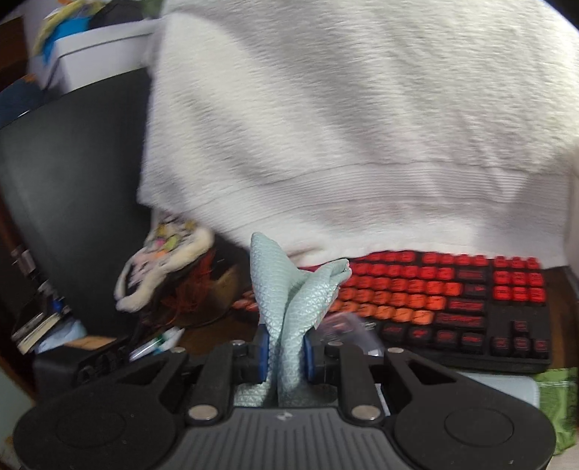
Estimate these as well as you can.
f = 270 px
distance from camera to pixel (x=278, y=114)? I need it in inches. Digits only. 11.0
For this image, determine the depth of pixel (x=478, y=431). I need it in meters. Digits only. 0.038
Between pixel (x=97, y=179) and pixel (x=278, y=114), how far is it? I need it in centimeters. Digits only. 27.7
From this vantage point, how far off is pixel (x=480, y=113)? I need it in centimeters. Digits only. 20.2
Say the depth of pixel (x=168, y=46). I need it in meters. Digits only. 0.253
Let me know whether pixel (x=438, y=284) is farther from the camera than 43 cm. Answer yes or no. No
